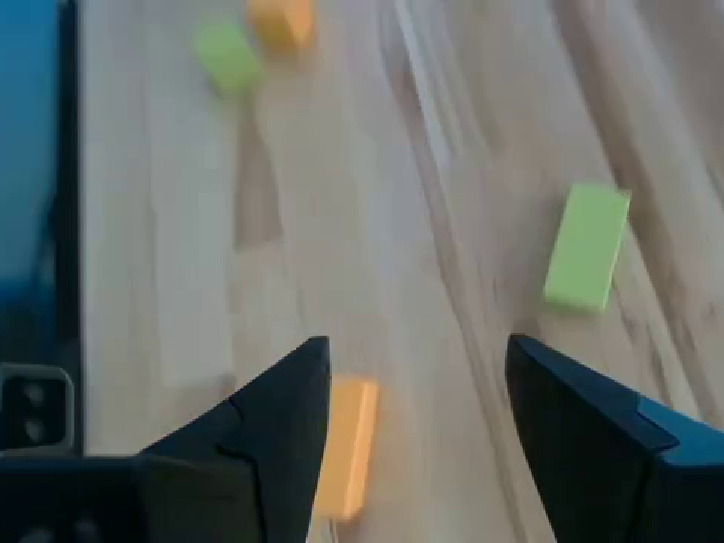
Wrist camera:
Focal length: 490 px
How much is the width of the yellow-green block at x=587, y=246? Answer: 0.030 m
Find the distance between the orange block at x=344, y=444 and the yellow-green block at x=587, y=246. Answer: 0.149 m
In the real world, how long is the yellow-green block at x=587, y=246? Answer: 0.067 m
